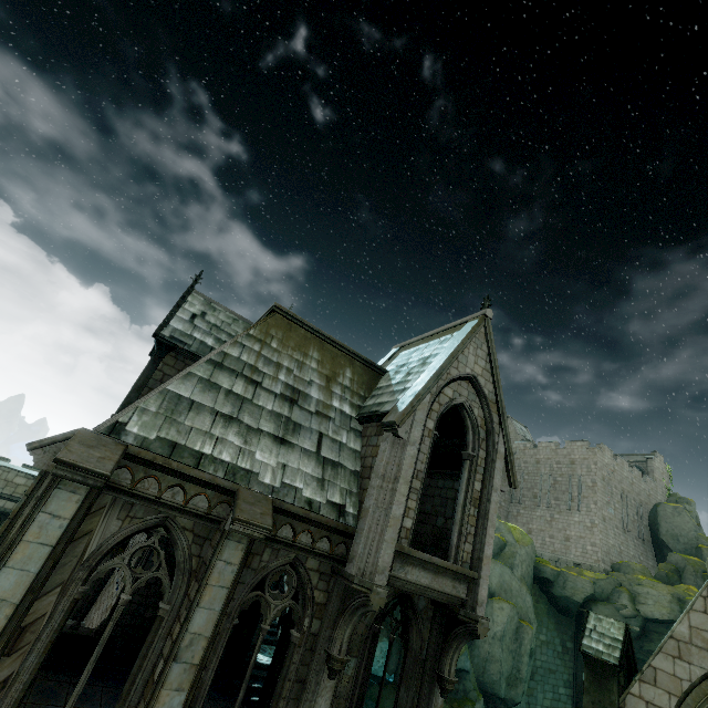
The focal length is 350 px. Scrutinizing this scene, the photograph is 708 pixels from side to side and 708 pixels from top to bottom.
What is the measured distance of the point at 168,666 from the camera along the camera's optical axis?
6.74 meters

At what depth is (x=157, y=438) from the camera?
7805 mm

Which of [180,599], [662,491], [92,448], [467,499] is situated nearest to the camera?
[92,448]

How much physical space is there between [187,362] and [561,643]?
3616 cm

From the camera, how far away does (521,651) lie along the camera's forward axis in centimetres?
2441

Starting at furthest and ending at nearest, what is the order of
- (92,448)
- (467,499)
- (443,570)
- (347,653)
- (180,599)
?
(467,499), (443,570), (347,653), (180,599), (92,448)

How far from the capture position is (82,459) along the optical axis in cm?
633

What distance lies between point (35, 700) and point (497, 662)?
84.7 feet

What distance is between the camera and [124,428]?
750 cm

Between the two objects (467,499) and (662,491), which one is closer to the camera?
(467,499)

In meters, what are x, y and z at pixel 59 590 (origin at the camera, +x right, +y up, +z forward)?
(-5.47, -4.38, 6.56)

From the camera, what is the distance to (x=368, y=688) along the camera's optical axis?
2431 cm

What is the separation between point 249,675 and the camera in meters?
7.96

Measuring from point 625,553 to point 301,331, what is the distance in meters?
40.4

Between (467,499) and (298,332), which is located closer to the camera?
(467,499)

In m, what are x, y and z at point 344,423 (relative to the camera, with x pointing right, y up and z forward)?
(-0.31, -2.29, 11.70)

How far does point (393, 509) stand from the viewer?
30.2 feet

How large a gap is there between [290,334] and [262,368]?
2135mm

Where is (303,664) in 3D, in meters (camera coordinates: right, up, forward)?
(-1.20, -7.41, 8.45)

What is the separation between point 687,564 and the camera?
29438 millimetres

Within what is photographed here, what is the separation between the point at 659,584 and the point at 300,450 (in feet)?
110

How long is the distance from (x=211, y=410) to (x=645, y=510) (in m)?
49.3

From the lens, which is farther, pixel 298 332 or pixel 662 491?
pixel 662 491
